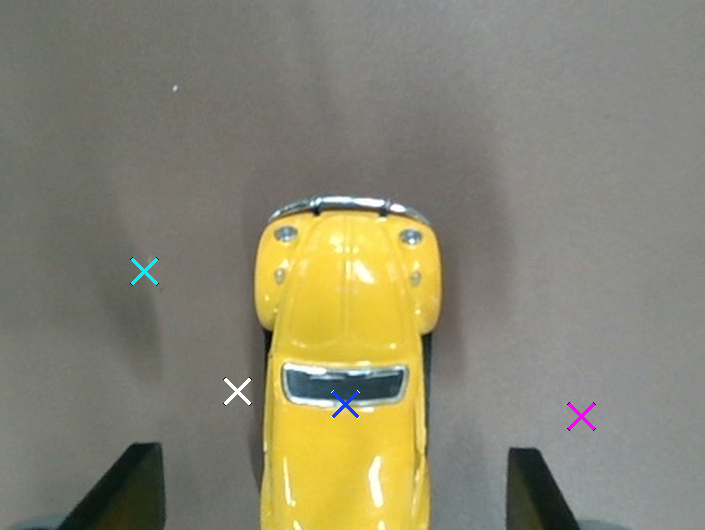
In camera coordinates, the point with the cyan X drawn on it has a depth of 18cm.
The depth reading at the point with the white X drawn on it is 18cm.
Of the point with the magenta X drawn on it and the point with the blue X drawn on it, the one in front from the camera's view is the point with the blue X drawn on it.
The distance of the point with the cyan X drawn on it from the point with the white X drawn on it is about 4cm.
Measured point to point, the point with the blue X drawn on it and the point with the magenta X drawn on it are 8cm apart.
